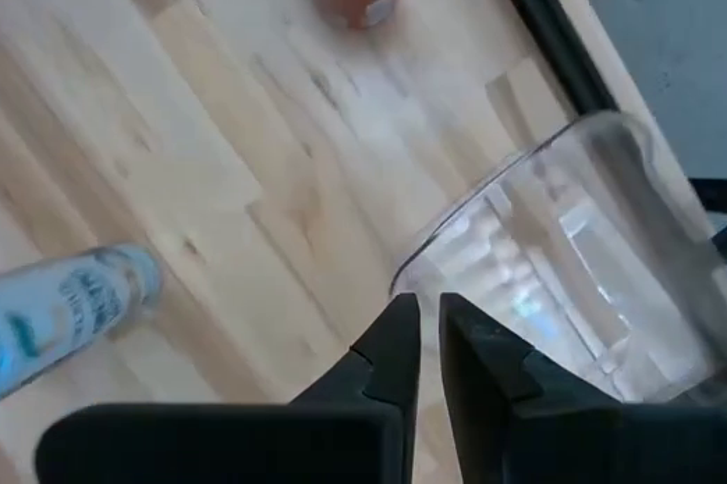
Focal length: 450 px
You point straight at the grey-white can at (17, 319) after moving 0.19m to the left and 0.06m down.
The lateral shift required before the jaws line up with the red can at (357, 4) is 0.03m to the left.
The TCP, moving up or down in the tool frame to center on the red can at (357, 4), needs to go 0.09m up.
